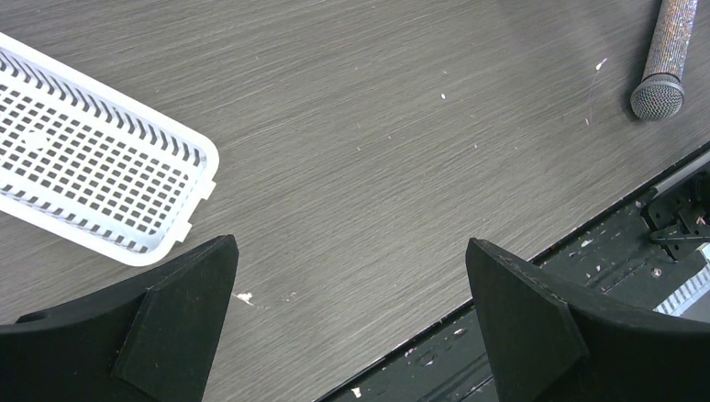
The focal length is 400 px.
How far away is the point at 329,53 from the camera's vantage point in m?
0.39

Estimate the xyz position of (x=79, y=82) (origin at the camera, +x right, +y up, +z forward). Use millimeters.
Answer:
(-200, 86, 285)

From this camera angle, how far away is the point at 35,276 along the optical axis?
11.31 inches

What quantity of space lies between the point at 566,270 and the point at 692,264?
6.86 inches

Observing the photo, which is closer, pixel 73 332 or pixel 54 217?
pixel 73 332

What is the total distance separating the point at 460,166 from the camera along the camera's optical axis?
0.40 m

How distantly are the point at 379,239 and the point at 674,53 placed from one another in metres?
0.43

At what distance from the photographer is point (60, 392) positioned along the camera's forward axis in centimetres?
6.3

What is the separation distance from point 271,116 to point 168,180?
104 millimetres

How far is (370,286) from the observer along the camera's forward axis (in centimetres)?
35.0

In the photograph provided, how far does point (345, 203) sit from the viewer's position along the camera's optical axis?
0.36 m

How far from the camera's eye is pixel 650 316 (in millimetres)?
72

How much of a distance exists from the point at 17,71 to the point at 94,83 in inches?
3.00

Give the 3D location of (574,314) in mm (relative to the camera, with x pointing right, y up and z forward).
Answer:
(43, -22, 77)

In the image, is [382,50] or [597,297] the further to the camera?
[382,50]

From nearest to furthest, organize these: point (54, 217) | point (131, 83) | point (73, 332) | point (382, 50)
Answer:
point (73, 332) < point (54, 217) < point (131, 83) < point (382, 50)

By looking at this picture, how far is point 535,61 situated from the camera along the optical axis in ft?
1.50

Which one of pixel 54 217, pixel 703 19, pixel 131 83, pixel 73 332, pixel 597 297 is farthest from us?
pixel 703 19

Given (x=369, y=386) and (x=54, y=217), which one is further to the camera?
(x=369, y=386)

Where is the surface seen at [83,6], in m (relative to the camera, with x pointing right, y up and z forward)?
(-0.234, 0.167, 0.337)

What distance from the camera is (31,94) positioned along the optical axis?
30.8cm

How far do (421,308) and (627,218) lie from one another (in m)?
0.27

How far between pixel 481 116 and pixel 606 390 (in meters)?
0.39
